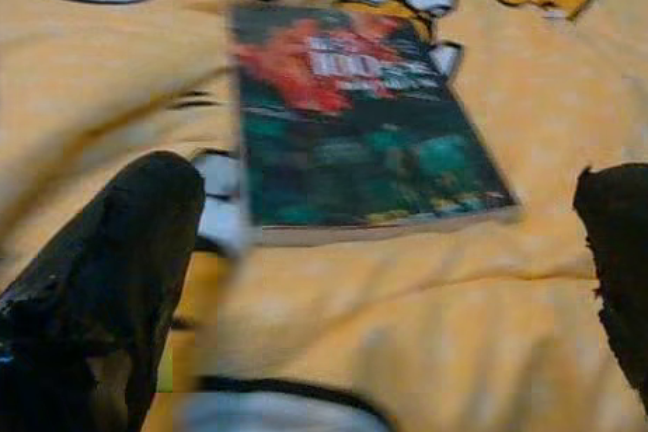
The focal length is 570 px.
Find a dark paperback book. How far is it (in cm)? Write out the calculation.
Position in the image: (354, 119)
Opposite edges: (238, 127), (467, 115)
Span in the image = √((467 − 238)² + (127 − 115)²) = 229 px
Actual span ≈ 13.0 cm
Depth = focal length × actual span ÷ span in the image = 570 × 13.0 ÷ 229 = 32.4 cm
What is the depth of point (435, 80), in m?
0.35
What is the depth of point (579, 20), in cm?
42.8
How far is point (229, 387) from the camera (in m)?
0.19
